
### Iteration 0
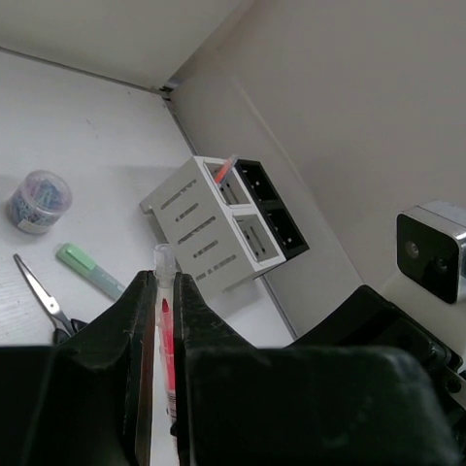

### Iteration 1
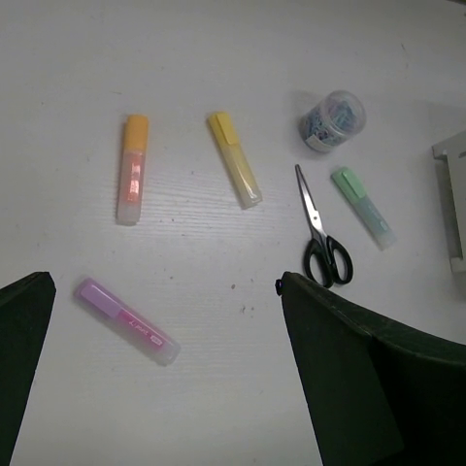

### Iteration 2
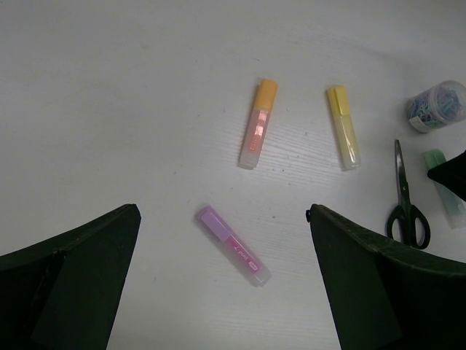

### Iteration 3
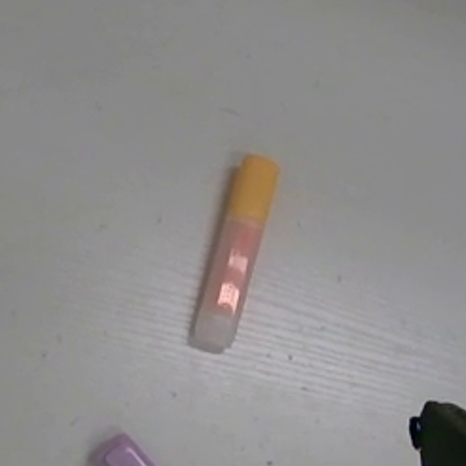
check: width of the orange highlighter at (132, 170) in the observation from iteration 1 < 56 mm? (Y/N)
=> Y
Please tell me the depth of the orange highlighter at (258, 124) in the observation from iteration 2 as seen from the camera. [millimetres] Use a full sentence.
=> In camera coordinates, the orange highlighter at (258, 124) in the observation from iteration 2 has a depth of 365 mm.
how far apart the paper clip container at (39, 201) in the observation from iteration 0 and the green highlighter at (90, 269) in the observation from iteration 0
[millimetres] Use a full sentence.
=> Measured point to point, the paper clip container at (39, 201) in the observation from iteration 0 and the green highlighter at (90, 269) in the observation from iteration 0 are 102 mm apart.
